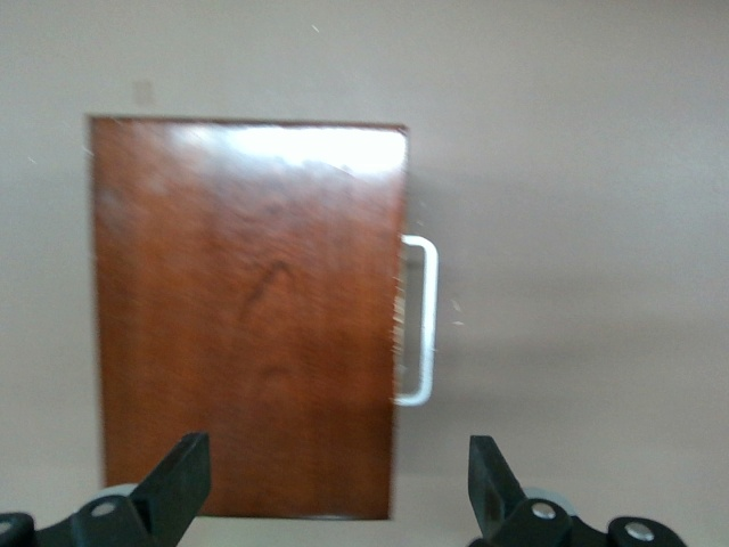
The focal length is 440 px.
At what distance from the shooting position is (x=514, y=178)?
1.849 feet

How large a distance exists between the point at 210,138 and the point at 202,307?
13.8 cm

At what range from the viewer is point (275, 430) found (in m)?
0.382

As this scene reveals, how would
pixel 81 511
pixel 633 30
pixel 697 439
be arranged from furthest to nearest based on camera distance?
pixel 697 439
pixel 633 30
pixel 81 511

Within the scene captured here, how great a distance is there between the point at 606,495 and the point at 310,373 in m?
0.509

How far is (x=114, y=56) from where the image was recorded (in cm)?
54.3

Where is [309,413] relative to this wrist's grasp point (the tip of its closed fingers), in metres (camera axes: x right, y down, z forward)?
(-0.040, 0.054, 0.216)

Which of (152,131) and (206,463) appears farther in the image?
(152,131)

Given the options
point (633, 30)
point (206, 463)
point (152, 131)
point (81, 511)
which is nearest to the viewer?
point (81, 511)

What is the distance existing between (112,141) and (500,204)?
43.4cm

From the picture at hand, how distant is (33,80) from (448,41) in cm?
51.8

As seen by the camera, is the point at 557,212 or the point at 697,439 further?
the point at 697,439

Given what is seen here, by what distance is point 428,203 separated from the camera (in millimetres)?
567

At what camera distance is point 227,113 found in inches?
21.75

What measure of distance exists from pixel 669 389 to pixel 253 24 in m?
0.725

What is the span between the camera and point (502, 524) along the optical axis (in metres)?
0.107

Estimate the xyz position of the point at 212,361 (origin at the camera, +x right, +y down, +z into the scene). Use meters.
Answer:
(-0.132, 0.071, 0.374)

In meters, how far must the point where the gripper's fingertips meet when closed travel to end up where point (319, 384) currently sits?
0.217

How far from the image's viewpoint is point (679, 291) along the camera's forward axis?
0.583 meters

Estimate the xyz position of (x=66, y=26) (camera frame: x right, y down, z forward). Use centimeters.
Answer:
(-37.0, -30.9, 53.8)

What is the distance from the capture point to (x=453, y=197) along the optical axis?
1.858 ft

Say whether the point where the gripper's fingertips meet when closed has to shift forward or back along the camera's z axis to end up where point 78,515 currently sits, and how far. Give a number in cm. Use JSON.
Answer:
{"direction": "back", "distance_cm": 5.9}

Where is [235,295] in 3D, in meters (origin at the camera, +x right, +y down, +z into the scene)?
(-0.111, 0.014, 0.368)

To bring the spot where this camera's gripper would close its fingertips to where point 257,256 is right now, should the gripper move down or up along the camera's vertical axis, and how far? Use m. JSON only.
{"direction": "up", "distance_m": 0.080}

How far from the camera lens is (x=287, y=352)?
37.4 centimetres

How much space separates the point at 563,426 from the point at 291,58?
1.981ft

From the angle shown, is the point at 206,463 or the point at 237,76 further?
the point at 237,76
